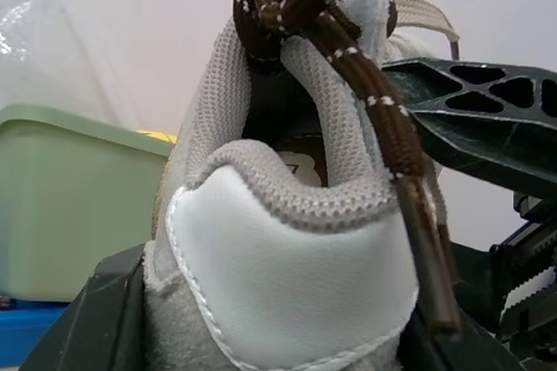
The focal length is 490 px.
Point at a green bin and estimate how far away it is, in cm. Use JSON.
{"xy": [66, 204], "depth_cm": 40.5}
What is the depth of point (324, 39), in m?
0.074
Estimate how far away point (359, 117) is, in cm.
7.2
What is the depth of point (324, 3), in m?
0.069
